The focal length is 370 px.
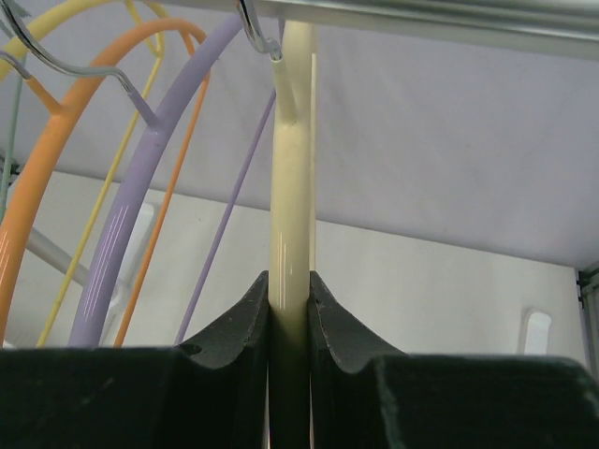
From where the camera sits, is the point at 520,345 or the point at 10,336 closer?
the point at 520,345

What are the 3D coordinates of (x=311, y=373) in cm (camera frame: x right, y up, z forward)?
(0.3, -4.0, 10.1)

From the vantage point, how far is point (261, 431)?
82mm

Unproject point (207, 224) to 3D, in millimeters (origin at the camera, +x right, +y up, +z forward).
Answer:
(-174, 5, 693)

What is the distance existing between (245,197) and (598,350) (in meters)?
0.626

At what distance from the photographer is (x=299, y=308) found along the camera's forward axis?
105 millimetres

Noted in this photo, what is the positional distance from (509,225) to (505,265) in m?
0.084

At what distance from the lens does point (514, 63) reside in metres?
0.356

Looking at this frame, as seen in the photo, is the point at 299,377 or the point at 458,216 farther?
the point at 458,216

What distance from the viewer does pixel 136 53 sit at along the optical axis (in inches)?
18.54

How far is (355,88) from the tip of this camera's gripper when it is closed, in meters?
0.342

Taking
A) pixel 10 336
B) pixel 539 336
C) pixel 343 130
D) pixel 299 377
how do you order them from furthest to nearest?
pixel 10 336 > pixel 539 336 > pixel 343 130 > pixel 299 377

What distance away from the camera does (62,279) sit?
0.653 meters

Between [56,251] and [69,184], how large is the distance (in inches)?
14.31

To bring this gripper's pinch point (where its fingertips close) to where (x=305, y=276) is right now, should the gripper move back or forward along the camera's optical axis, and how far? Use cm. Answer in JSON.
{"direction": "back", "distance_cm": 4.0}

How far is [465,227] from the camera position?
0.605 m

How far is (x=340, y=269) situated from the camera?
0.633 m

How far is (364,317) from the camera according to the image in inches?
23.21

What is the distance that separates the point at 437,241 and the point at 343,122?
0.303 metres

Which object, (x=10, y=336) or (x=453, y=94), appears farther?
(x=10, y=336)

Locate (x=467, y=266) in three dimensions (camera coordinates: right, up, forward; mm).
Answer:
(287, -66, 624)

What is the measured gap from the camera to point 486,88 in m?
0.386

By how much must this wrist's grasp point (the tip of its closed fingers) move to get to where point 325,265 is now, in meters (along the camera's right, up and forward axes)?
(0.049, -0.045, 0.490)

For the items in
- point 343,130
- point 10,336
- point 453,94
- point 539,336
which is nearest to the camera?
point 453,94

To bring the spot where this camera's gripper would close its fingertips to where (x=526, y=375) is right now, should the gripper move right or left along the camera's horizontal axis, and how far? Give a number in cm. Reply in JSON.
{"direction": "right", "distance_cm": 2.4}

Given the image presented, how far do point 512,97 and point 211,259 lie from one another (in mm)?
500

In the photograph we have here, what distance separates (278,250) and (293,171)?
0.026m
